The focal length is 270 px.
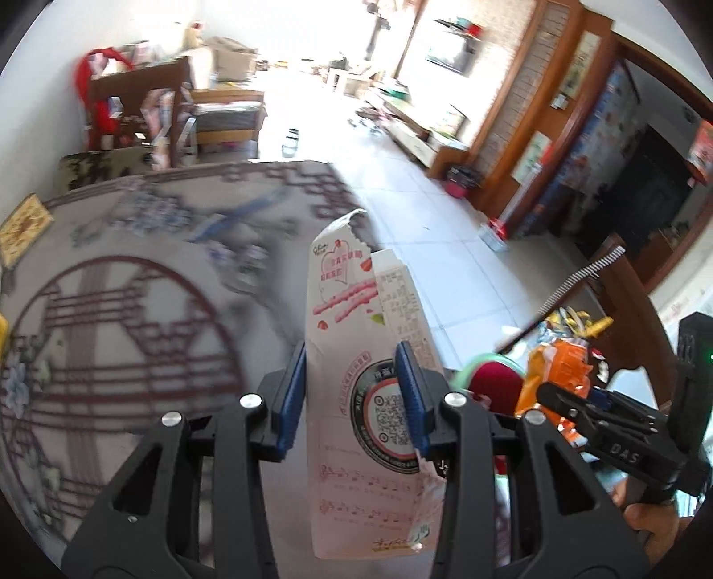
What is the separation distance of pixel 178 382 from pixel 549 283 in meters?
2.495

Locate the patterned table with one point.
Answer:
(111,312)

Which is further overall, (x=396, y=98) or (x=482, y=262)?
(x=396, y=98)

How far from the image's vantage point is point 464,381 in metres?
0.398

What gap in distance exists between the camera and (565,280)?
2040 millimetres

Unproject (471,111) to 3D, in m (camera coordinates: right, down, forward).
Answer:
(1.153, -1.667, 2.162)

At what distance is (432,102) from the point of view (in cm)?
263.3

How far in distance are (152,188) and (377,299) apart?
518 millimetres

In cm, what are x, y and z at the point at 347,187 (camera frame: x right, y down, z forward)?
(-1.4, -18.4, 52.8)

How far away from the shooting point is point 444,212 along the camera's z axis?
6.812 ft

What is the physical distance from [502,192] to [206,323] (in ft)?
7.911

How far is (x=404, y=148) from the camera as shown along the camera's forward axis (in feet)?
8.944

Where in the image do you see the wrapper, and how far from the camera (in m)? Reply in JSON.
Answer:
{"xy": [556, 370], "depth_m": 0.154}

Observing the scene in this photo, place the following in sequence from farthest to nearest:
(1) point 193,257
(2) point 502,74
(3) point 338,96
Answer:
(3) point 338,96 > (2) point 502,74 > (1) point 193,257

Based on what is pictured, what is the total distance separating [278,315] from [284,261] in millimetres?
87

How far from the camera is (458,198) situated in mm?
2317

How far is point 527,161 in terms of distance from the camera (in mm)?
1743

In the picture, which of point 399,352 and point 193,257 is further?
point 193,257

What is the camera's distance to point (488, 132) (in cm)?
199.6
